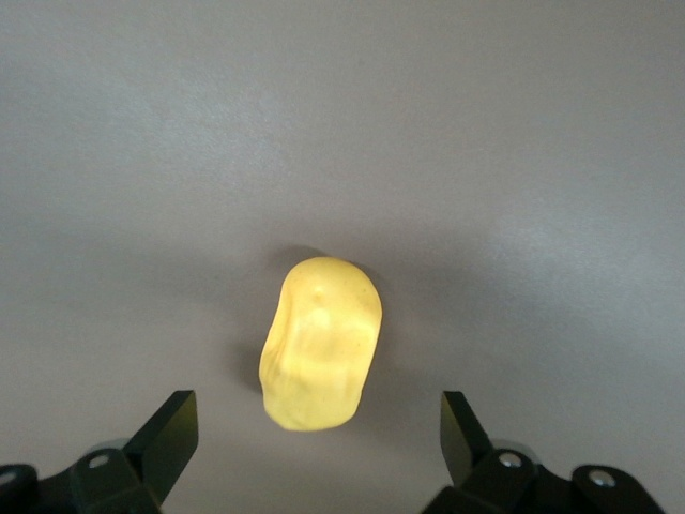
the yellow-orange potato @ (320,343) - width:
48mm
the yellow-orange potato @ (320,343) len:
78mm
